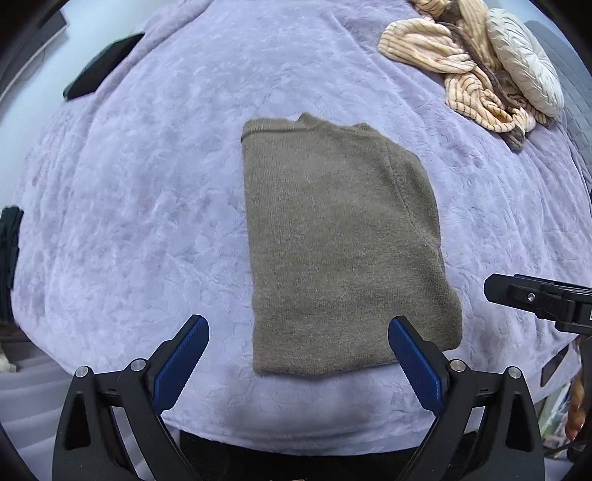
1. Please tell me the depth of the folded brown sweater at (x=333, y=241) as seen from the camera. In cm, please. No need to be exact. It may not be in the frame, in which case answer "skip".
20
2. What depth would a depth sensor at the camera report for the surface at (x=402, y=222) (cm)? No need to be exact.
21
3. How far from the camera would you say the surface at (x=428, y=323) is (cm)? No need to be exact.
18
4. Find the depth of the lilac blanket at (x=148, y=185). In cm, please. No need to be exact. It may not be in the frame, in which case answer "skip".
25
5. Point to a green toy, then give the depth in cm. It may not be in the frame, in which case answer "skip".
skip
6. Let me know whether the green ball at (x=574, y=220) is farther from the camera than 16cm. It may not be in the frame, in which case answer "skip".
skip
